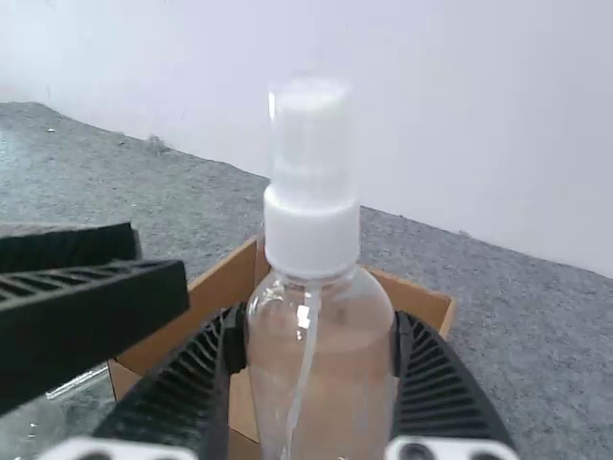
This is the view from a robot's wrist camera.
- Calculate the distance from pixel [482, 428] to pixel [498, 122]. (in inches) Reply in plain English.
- They're about 15.5 in apart.
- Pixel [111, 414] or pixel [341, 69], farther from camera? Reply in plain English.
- It's pixel [341, 69].
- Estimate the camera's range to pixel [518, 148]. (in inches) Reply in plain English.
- 16.7 in or so.
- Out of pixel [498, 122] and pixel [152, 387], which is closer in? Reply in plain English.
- pixel [152, 387]
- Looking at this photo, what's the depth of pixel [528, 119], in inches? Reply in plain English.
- Depth: 16.1 in.
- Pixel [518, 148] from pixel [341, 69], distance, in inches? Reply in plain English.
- approx 7.7 in
